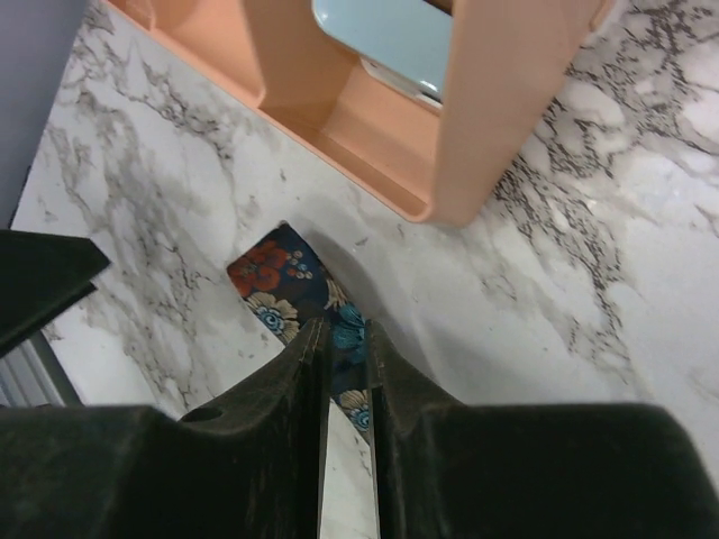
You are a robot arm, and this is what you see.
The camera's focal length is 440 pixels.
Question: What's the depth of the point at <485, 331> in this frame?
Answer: That's 16.9 cm.

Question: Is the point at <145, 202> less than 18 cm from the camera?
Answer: no

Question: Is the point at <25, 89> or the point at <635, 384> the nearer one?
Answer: The point at <635, 384>, it seems.

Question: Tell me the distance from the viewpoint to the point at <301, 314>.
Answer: The depth is 16.0 cm.

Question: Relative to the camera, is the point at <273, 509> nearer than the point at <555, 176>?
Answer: yes

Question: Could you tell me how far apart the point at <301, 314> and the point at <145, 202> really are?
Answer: approx 17.0 cm

